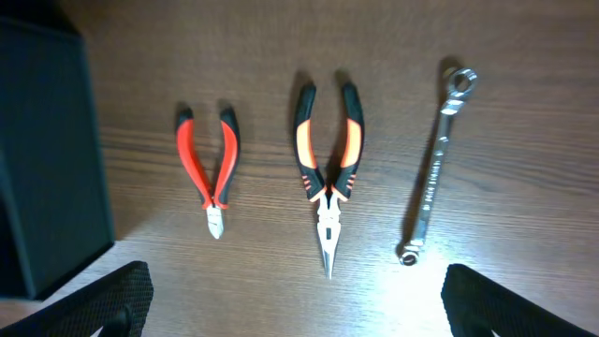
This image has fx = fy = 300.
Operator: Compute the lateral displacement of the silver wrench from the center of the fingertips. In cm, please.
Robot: Right by 12.4cm
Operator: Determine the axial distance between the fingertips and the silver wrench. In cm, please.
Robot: Roughly 16.5cm
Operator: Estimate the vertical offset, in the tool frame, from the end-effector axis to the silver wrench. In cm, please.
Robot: Up by 3.9cm
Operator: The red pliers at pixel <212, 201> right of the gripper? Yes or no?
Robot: No
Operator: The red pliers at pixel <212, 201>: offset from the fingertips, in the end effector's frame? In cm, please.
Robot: Left by 7.1cm, down by 6.1cm, forward by 14.8cm
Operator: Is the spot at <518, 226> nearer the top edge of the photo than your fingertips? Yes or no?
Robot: Yes
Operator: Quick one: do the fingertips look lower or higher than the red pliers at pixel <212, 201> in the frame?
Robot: Lower
